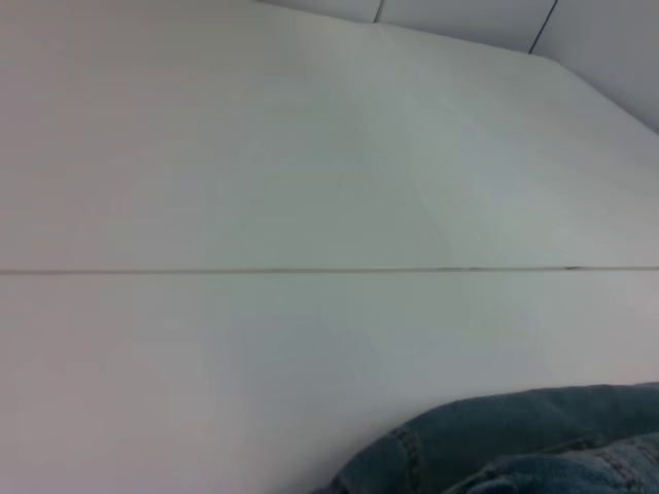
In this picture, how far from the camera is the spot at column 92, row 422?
30 centimetres
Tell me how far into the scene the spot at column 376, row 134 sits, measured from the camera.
67 centimetres
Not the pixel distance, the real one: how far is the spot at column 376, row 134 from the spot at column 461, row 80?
31 centimetres
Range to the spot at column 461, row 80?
91 centimetres
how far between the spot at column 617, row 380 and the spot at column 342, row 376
22 centimetres
